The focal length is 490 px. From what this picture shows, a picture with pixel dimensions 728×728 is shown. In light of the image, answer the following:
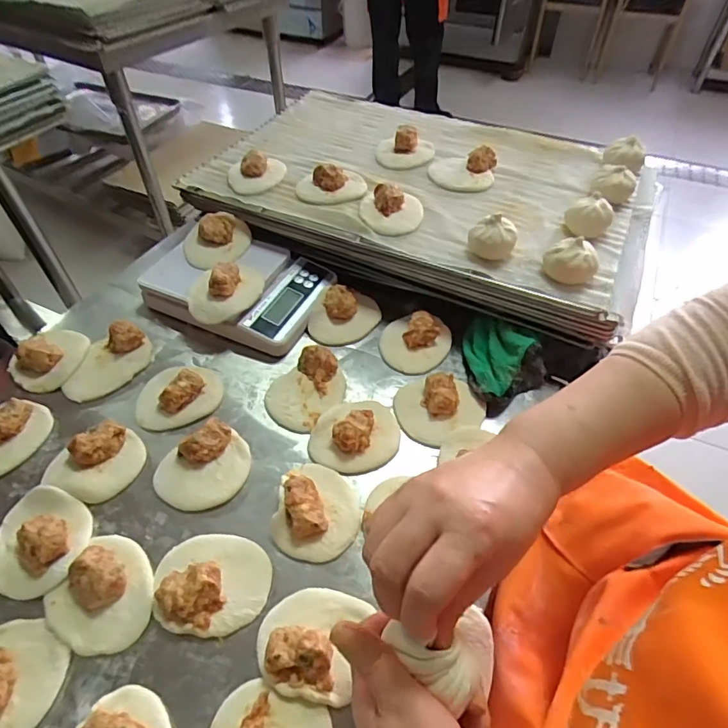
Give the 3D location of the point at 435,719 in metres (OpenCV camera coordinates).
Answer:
(0.037, 0.183, 0.252)

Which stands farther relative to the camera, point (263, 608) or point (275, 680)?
point (263, 608)

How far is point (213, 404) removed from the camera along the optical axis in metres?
0.545

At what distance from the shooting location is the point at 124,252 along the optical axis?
2165 millimetres

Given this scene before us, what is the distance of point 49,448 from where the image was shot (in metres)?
0.506

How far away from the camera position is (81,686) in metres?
0.370

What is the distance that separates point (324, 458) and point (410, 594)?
0.870 ft

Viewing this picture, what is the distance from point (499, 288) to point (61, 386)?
51.4 centimetres

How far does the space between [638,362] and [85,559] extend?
0.451 metres

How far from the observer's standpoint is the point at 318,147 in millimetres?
790

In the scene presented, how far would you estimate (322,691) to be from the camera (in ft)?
1.174

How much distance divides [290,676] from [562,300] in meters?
0.444

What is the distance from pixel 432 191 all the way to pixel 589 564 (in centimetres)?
51.0

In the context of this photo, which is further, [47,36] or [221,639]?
[47,36]

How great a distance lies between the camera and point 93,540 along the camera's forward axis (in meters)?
0.439

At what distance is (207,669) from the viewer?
38.0cm

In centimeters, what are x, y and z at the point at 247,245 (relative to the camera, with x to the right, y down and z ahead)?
(-16.1, -16.3, 67.8)

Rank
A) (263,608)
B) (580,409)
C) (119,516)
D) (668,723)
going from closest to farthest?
(668,723)
(580,409)
(263,608)
(119,516)

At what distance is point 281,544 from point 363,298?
1.123 ft

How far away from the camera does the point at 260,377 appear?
57.6 centimetres

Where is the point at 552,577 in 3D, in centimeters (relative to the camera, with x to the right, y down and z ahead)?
(18.0, 20.4, 47.0)

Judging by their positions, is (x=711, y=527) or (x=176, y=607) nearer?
(x=176, y=607)

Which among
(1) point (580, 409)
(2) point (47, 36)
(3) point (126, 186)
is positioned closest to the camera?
(1) point (580, 409)
